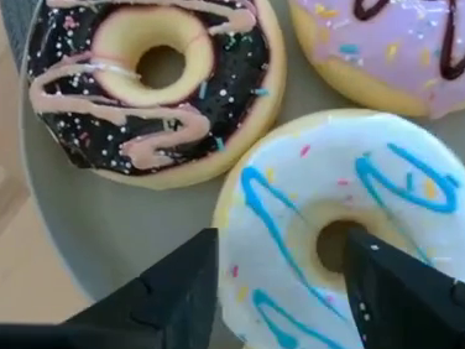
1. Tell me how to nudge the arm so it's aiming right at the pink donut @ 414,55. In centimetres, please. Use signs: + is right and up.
[4.3, 4.9]
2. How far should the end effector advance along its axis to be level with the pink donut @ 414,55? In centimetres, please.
2.6
